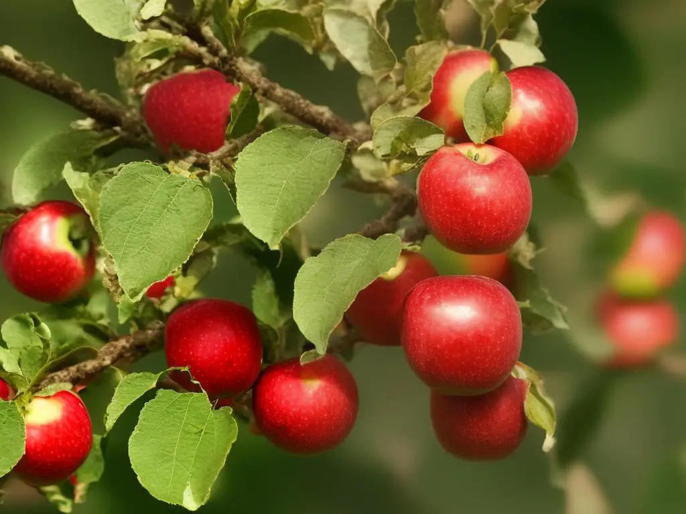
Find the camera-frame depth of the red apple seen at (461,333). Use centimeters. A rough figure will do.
71 cm.
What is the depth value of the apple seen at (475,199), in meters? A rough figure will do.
0.71 m.
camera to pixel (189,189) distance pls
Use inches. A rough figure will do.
27 in.
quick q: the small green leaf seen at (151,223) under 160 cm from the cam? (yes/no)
Yes.
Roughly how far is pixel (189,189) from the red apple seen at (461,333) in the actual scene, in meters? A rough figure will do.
0.18 m.
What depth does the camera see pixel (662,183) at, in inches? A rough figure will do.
37 in.
